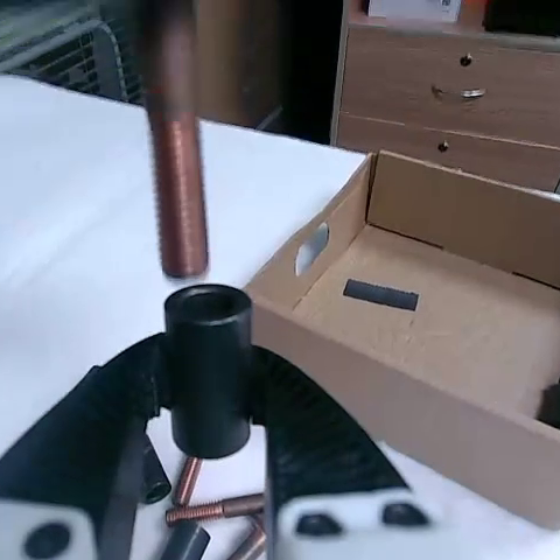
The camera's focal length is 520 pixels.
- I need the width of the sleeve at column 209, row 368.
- about 2.0 cm
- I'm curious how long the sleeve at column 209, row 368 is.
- about 4.4 cm
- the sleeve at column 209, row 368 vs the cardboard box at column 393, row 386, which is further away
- the cardboard box
